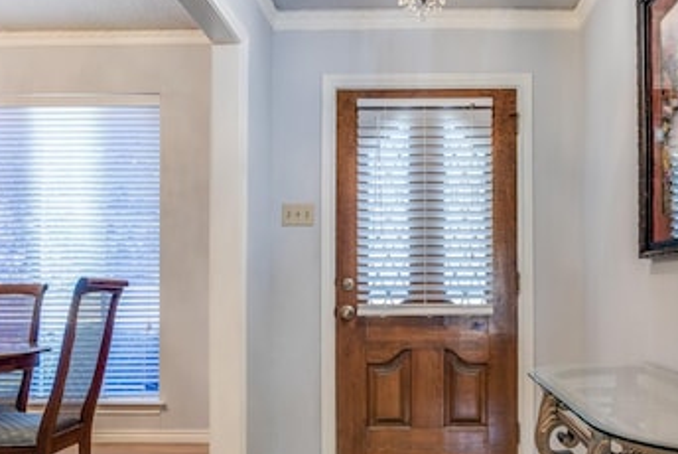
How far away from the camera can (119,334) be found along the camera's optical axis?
3896 mm

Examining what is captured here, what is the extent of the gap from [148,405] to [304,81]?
2304 mm

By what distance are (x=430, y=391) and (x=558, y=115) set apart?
5.11 feet

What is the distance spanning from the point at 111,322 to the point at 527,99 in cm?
224

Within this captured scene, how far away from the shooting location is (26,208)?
4.06 metres

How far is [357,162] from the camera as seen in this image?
2.90m

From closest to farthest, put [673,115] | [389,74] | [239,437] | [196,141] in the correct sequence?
1. [673,115]
2. [239,437]
3. [389,74]
4. [196,141]

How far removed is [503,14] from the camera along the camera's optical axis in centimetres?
286

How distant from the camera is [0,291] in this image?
340 centimetres

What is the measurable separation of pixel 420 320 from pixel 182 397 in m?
1.85

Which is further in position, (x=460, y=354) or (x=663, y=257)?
(x=460, y=354)

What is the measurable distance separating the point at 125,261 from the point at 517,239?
8.42 ft

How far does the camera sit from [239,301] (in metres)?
2.48

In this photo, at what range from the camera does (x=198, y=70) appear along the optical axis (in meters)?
3.95

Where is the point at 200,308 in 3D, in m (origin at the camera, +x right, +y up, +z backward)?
(-0.87, -0.55, -3.77)

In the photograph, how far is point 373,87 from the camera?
9.65ft

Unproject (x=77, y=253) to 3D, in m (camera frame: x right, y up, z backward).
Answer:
(-1.64, -0.21, -3.98)

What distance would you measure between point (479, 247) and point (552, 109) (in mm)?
800

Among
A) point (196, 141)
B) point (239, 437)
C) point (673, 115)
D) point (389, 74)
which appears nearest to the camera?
point (673, 115)

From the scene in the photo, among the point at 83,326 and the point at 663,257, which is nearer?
the point at 663,257

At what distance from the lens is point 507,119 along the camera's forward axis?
2808 mm

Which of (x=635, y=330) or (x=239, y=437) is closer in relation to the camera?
(x=635, y=330)

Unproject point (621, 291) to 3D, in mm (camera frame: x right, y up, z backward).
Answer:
(1125, -248, -2027)
